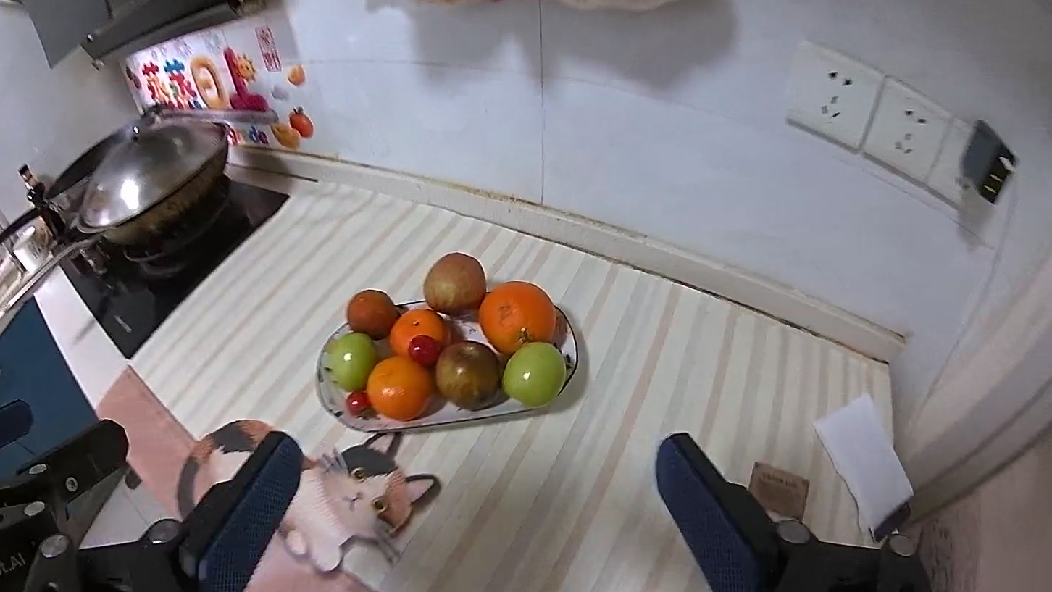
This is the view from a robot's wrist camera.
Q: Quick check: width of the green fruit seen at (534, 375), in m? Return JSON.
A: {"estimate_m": 0.055}
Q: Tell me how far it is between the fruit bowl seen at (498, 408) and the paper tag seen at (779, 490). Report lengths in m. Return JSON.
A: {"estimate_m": 0.310}
